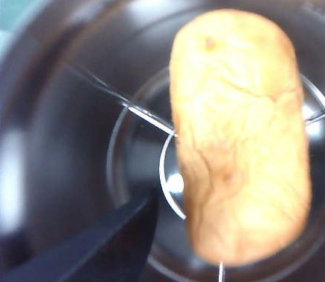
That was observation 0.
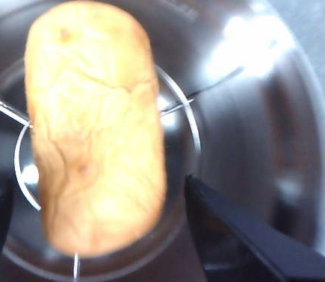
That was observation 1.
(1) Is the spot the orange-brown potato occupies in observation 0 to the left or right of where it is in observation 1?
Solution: Right.
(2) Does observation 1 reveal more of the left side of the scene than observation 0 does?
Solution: No.
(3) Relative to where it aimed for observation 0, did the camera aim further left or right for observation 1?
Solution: Right.
